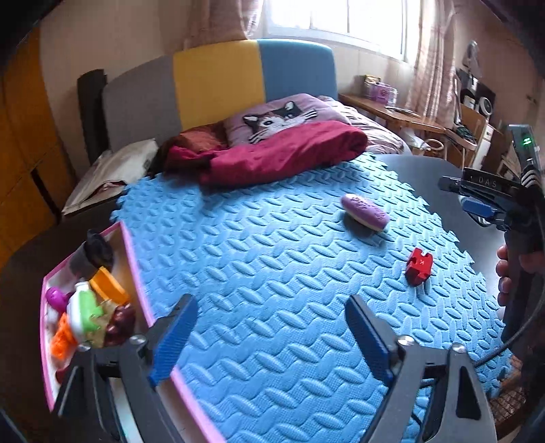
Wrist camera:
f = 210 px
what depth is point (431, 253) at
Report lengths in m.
0.234 m, roughly.
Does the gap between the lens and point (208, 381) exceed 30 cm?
No.
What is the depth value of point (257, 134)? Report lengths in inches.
Looks like 25.4 in.
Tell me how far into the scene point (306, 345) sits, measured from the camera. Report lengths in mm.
It's about 171 mm away.
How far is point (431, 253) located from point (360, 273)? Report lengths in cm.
Approximately 13.1 cm.
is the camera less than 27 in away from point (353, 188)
Yes.
